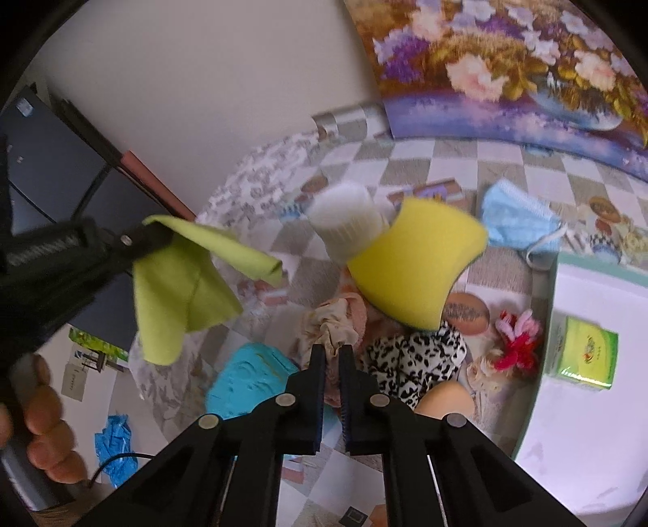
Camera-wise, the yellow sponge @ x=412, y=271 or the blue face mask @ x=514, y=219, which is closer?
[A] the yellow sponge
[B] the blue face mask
[A]
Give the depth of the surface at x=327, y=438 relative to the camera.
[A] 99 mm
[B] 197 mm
[B]
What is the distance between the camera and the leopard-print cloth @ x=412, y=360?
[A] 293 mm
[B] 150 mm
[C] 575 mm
[B]
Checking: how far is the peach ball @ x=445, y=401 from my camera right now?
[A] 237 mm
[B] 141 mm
[B]
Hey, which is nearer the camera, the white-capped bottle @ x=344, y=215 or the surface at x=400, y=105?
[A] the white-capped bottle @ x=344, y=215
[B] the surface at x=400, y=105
[A]
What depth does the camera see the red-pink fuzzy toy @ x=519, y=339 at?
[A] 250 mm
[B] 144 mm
[B]
